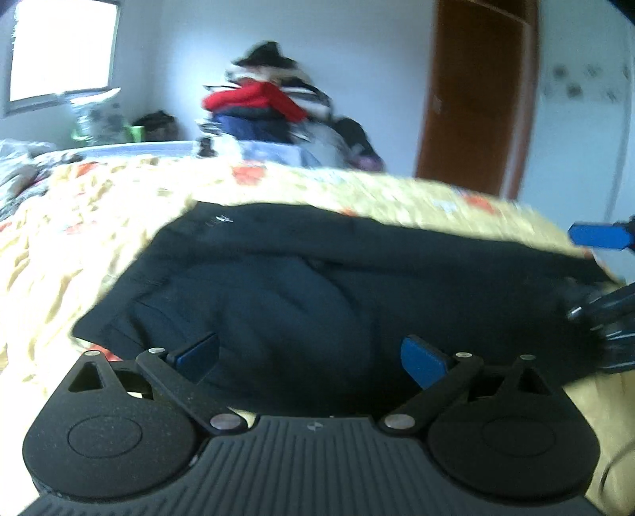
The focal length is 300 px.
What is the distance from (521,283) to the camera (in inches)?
12.58

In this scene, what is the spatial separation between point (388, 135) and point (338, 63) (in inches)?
29.76

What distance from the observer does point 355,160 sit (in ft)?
6.86

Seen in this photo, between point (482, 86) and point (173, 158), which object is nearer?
point (173, 158)

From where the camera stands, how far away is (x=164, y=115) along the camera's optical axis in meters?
2.28

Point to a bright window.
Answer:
(59, 51)

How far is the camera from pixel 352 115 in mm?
2226

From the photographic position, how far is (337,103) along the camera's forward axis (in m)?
2.19

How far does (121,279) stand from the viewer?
256 mm

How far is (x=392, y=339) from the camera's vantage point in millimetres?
230

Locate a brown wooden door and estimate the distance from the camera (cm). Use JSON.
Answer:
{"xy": [477, 95], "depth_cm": 191.7}

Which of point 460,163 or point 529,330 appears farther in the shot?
point 460,163

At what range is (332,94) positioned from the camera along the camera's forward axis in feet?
7.09

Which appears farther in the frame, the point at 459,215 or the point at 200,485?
the point at 459,215

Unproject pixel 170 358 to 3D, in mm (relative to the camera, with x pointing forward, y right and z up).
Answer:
(96, -53, -34)

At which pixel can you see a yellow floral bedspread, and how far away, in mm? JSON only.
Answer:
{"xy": [80, 222], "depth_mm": 366}

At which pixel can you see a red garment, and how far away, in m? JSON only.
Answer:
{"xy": [262, 103], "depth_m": 1.609}

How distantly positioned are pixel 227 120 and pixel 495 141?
2.19m

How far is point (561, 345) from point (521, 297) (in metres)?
0.08

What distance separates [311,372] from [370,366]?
0.04 m

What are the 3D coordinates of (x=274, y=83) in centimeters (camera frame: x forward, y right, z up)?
(175.1, -28.0, 126.5)
